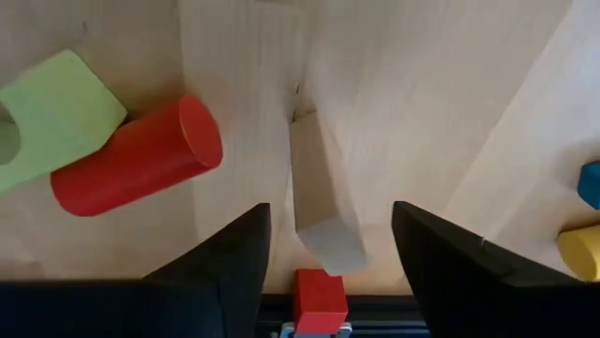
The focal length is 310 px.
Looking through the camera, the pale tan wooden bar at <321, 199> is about 9 cm away.
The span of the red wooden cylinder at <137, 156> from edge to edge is 3 cm.
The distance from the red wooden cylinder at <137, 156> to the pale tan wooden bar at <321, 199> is 7 cm.
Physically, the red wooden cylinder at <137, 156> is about 7 cm in length.
